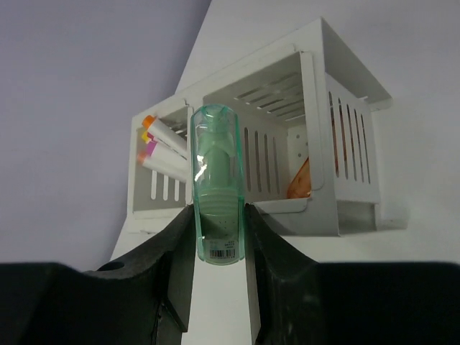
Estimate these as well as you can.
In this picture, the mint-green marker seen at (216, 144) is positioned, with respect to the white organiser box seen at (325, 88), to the left.
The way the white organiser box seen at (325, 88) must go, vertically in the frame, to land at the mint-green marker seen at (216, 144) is down.
